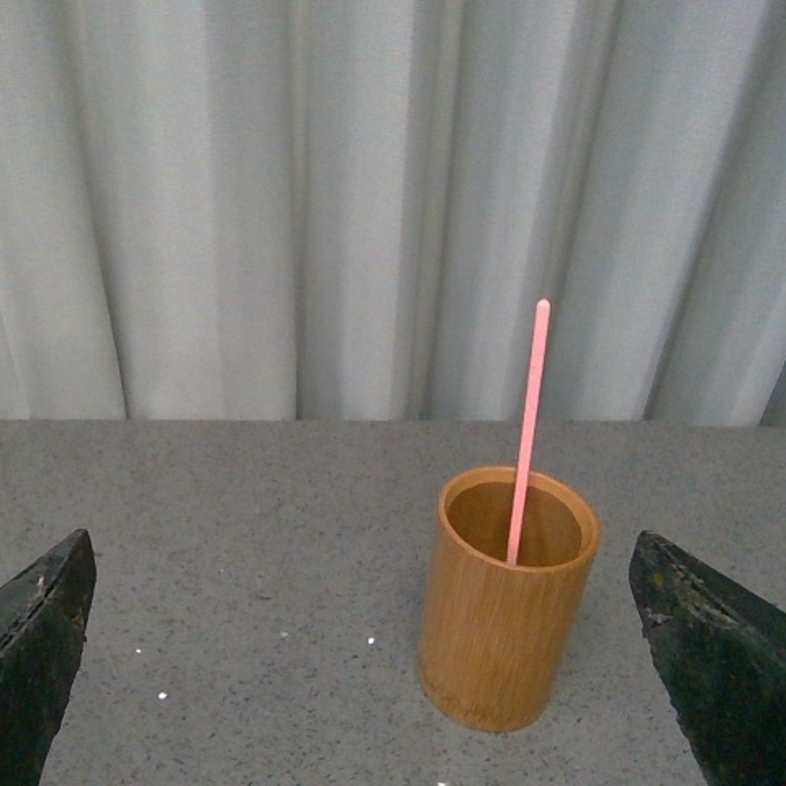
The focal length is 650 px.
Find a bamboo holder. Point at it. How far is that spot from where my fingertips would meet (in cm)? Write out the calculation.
Where the fingertips would meet: at (347, 546), depth ≈ 10.0 cm
Bamboo holder: at (498, 618), depth ≈ 32.3 cm
Forward = object depth − fingertip depth = 32.3 − 10.0 = 22.3 cm
Right of the fingertips ≈ 9.3 cm
Down from the fingertips ≈ 8.6 cm
Distance = √(forward² + right² + down²) = √(22.3² + 9.3² + 8.6²) = 25.6 cm
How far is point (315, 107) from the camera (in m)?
0.544
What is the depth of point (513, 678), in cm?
34.6
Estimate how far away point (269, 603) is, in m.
0.451
